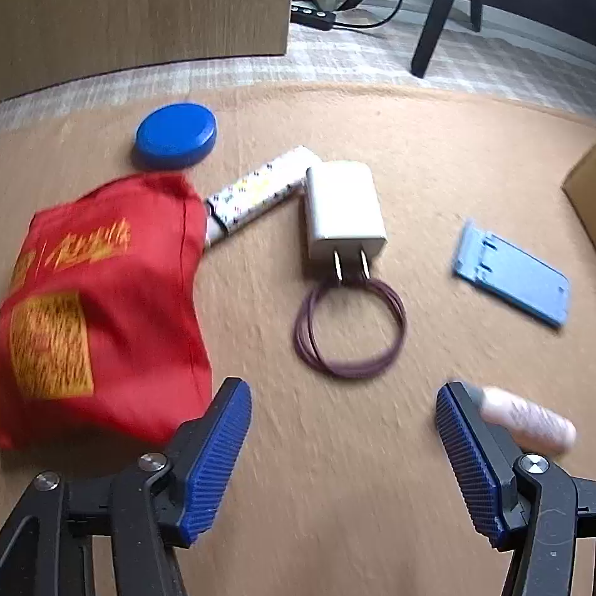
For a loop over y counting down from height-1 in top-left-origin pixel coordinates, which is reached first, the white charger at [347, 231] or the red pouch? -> the red pouch
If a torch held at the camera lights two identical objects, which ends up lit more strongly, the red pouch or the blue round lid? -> the red pouch
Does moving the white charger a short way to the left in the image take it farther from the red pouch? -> no
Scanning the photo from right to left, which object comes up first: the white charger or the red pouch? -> the white charger
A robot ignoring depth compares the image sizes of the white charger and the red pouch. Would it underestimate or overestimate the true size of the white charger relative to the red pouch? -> underestimate
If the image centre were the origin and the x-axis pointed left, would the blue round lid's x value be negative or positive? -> positive
